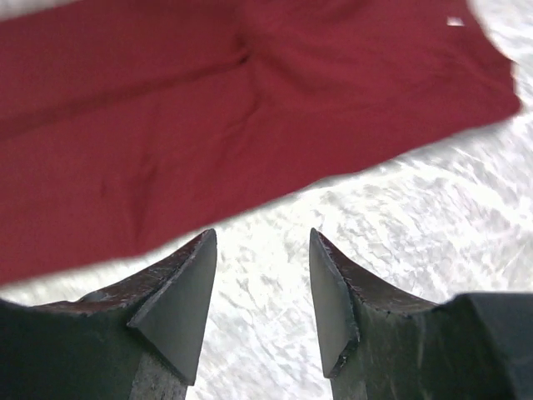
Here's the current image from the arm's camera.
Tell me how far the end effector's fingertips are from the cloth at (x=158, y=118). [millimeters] Looks like 230 mm.
